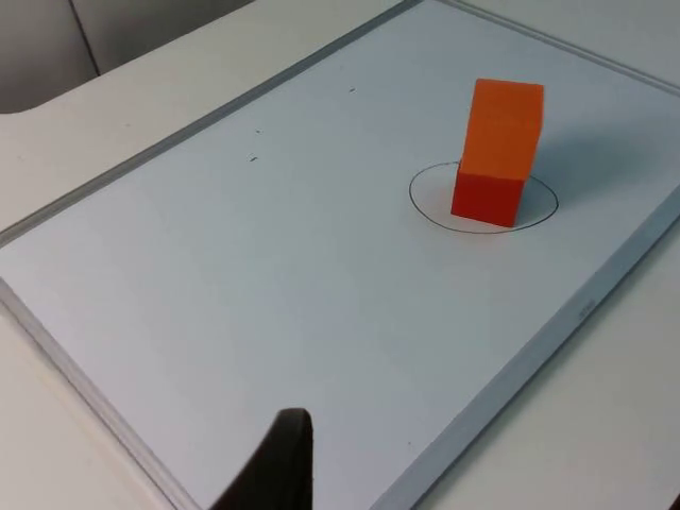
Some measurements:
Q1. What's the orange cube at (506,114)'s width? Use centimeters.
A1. 5.1 cm

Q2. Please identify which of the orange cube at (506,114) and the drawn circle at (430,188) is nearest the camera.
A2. the orange cube

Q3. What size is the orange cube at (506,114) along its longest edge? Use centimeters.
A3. 10.9 cm

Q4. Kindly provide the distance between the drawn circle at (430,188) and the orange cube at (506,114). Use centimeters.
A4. 10.8 cm

